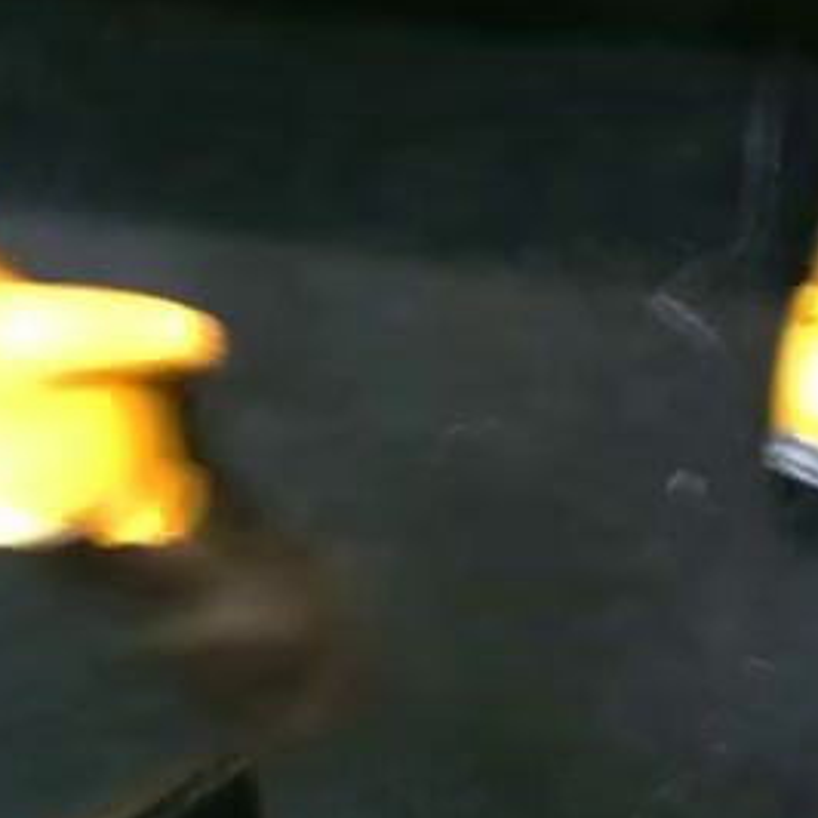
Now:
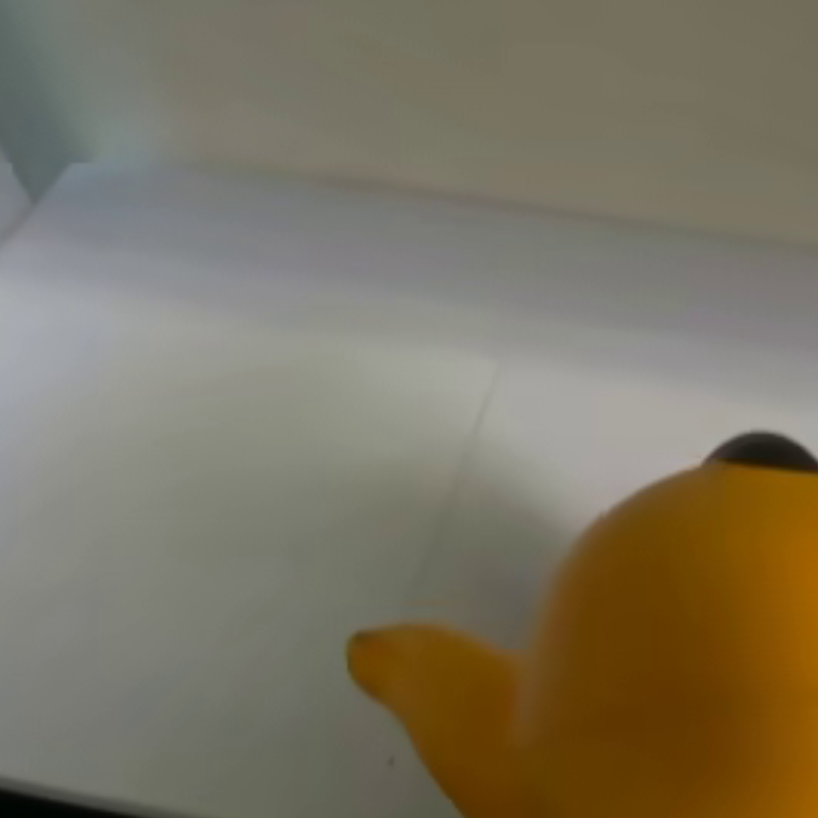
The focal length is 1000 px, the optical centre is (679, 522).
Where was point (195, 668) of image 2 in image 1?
out of view
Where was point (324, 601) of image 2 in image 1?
out of view
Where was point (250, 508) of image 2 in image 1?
out of view
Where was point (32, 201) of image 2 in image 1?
out of view
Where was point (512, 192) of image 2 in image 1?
out of view
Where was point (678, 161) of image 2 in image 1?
out of view
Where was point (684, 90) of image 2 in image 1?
out of view
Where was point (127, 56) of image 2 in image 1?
out of view
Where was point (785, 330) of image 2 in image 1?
out of view
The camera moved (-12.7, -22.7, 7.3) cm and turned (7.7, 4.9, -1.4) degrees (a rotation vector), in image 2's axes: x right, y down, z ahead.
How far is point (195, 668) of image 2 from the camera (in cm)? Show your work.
Same point in image 1: out of view, so can't triangulate
Depth ≈ 22.1 cm
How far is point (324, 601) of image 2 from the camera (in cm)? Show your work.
Same point in image 1: out of view, so can't triangulate
Depth ≈ 23.1 cm
